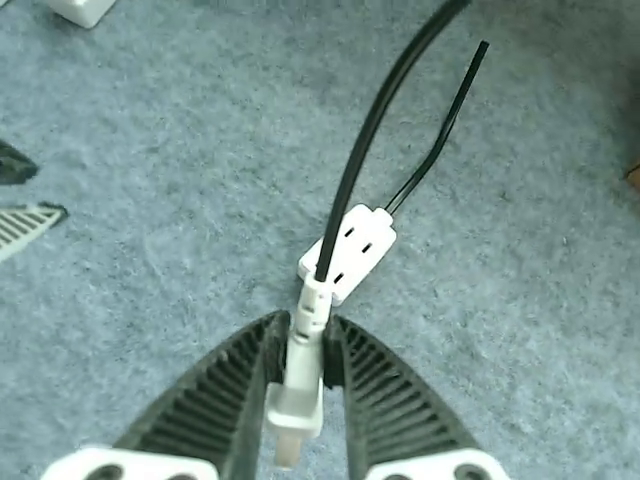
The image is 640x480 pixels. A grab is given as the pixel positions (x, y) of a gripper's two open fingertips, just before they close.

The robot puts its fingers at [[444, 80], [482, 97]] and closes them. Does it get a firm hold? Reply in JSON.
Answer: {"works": true}

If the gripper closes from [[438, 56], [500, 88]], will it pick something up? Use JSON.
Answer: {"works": true}

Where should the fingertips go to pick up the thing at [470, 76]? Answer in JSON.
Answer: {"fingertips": [[443, 80], [483, 97]]}

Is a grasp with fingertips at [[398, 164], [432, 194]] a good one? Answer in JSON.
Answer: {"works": true}

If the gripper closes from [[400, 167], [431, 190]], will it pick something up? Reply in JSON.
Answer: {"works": true}

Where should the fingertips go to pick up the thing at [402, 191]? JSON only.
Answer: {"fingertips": [[394, 167], [432, 196]]}

